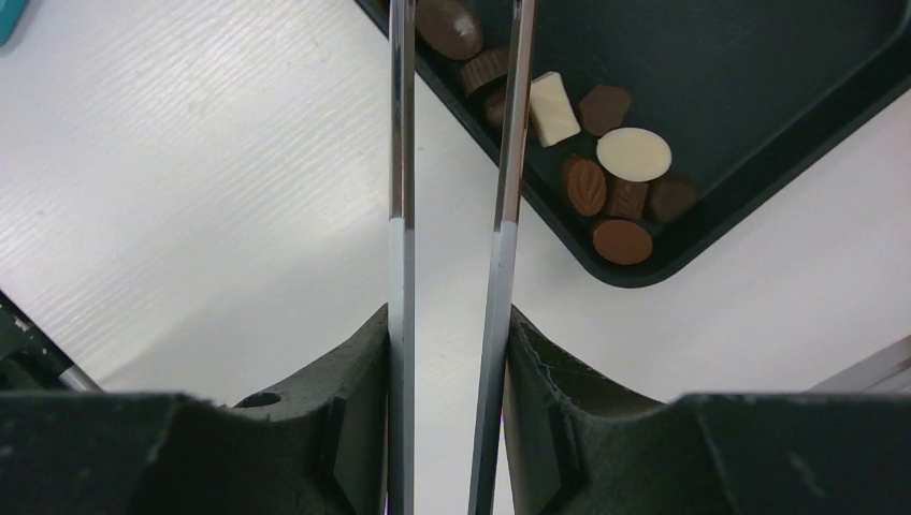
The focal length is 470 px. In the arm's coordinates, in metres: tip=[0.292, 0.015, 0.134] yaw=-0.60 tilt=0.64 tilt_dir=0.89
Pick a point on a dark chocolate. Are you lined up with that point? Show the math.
Dark chocolate: pixel (447, 26)
Spot straight below the gripper: (436, 233)
Offset right in the image ≈ 0.006 m
Offset up in the image ≈ 0.107 m
Image right, in the arm's axes = (cos(yaw), sin(yaw)) = (cos(-0.60), sin(-0.60)) = (0.825, -0.565)
Image up, in the arm's axes = (-sin(yaw), cos(yaw)) = (0.565, 0.825)
Move = offset right × image right + offset up × image up = 0.006 × (0.825, -0.565) + 0.107 × (0.565, 0.825) = (0.065, 0.085) m
Goal = tip + move = (0.292, 0.015) + (0.065, 0.085) = (0.357, 0.100) m
Distance to move = √(0.065² + 0.085²) = 0.107 m
Lined up (within 0.02 m)? 0.107 ≥ 0.02, so no
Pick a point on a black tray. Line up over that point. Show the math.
Black tray: pixel (757, 77)
Spot straight below the gripper: (436, 233)
Offset right in the image ≈ 0.179 m
Offset up in the image ≈ 0.087 m
Image right, in the arm's axes = (cos(yaw), sin(yaw)) = (cos(-0.60), sin(-0.60)) = (0.825, -0.565)
Image up, in the arm's axes = (-sin(yaw), cos(yaw)) = (0.565, 0.825)
Move = offset right × image right + offset up × image up = 0.179 × (0.825, -0.565) + 0.087 × (0.565, 0.825) = (0.197, -0.029) m
Goal = tip + move = (0.292, 0.015) + (0.197, -0.029) = (0.489, -0.014) m
Distance to move = √(0.197² + (-0.029)²) = 0.199 m
Lined up before the move (within 0.02 m)? 0.199 ≥ 0.02, so no
